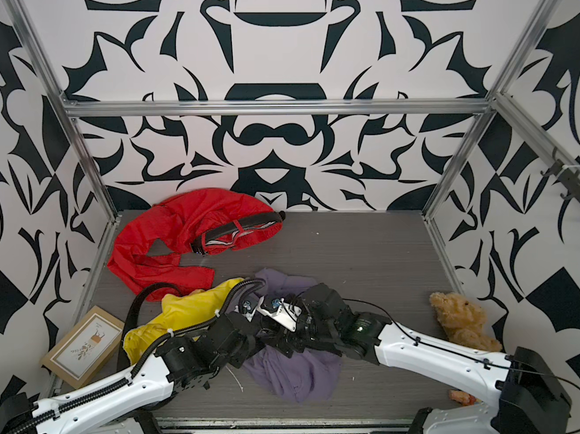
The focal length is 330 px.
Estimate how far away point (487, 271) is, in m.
0.97
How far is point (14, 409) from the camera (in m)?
0.42
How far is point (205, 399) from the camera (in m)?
0.82
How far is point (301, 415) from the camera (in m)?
0.80
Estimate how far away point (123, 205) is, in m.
1.25
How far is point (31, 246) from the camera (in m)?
0.84
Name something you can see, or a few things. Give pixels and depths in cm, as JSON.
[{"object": "black belt in red trousers", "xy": [198, 246], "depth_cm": 103.7}, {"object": "framed picture", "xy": [82, 349], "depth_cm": 89.5}]
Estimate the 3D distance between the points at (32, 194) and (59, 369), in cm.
45.2
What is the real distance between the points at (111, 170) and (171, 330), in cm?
75.2
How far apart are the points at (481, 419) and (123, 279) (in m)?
0.90
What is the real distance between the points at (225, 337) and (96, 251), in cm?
81.3
